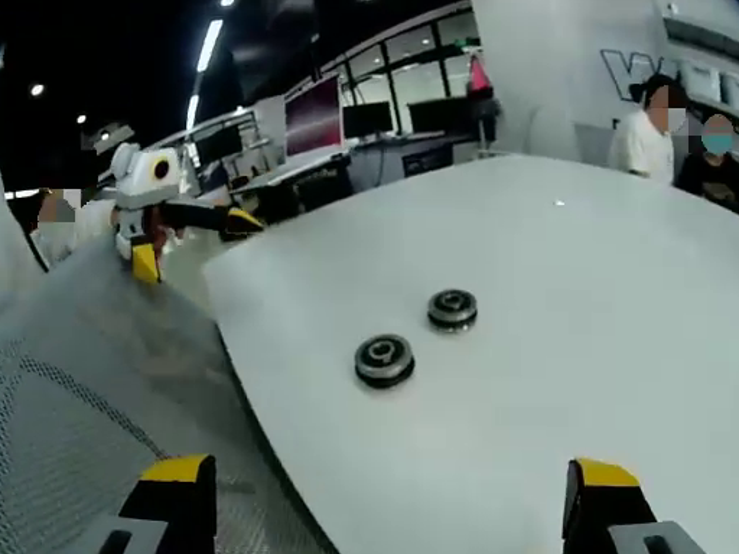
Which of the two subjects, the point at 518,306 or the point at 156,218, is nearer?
the point at 518,306

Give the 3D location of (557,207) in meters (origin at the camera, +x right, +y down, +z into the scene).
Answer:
(0.357, -0.145, 0.498)

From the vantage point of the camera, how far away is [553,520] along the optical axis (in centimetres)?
10.0

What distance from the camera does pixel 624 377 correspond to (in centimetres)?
16.1

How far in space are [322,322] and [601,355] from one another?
0.27m

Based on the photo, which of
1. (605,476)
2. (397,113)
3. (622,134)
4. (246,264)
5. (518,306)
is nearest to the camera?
(605,476)

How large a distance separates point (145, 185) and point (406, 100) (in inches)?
160.57

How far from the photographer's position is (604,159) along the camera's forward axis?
64.07 inches

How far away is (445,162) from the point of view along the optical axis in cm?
227.5

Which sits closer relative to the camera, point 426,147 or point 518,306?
point 518,306

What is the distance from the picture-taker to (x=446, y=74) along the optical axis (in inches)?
115.46

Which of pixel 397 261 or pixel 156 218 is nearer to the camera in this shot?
pixel 156 218

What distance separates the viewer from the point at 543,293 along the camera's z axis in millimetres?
277

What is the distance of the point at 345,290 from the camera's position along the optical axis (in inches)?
14.69

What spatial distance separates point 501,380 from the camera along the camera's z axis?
199 mm

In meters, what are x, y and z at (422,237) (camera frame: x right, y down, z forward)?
(0.082, -0.063, 0.471)

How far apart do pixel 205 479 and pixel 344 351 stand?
19.9 cm

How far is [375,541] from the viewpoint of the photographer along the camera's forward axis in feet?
0.39

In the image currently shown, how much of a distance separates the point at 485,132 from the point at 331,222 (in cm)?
221.9

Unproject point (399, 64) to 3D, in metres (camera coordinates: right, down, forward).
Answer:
(0.331, -2.846, 3.320)

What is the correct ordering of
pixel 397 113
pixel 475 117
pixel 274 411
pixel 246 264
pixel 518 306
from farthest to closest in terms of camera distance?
pixel 397 113, pixel 475 117, pixel 246 264, pixel 518 306, pixel 274 411

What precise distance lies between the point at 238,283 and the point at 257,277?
3.8 cm

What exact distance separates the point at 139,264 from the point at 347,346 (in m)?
0.23
